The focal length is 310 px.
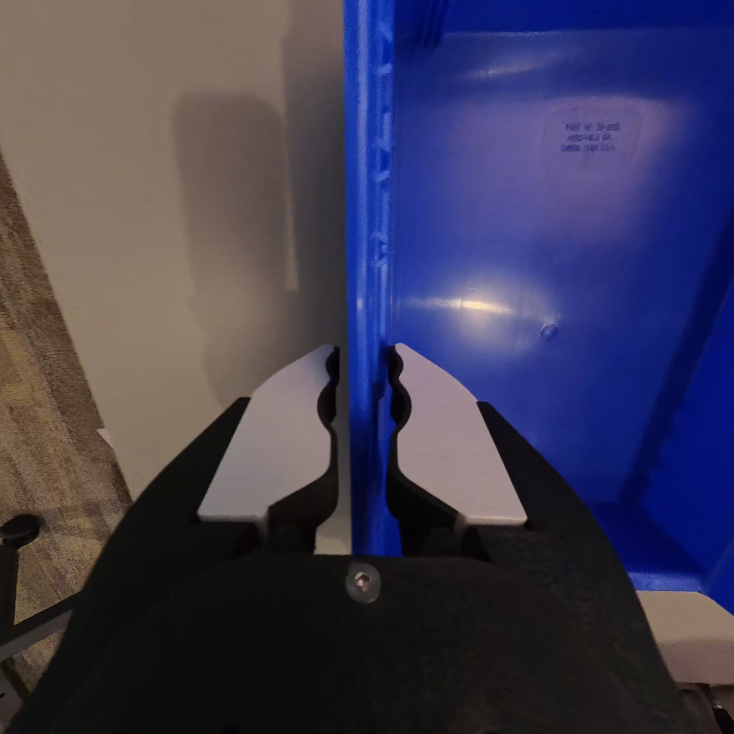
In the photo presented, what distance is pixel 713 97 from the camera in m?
0.14

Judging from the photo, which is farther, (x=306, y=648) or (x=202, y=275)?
(x=202, y=275)

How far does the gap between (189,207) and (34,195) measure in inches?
3.14

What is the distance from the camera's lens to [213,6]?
0.13m

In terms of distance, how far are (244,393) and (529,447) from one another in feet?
0.56

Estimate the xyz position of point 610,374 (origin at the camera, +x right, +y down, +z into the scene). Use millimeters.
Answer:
(148, 5, 187)

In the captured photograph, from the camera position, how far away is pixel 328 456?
0.248 ft

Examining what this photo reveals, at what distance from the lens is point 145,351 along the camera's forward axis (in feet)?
0.62

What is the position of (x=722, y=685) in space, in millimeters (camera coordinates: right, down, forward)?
(378, 338, 327)

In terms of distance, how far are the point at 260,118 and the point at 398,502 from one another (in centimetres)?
17.6

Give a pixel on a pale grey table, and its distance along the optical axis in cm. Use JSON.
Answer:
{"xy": [159, 198], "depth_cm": 15.9}

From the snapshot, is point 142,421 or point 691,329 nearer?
point 691,329

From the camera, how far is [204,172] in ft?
0.51

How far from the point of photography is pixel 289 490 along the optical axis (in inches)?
2.65

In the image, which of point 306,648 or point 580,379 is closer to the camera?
point 306,648

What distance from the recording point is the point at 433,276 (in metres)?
0.17

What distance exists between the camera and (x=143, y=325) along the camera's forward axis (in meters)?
0.18

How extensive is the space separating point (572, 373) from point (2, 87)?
326 millimetres
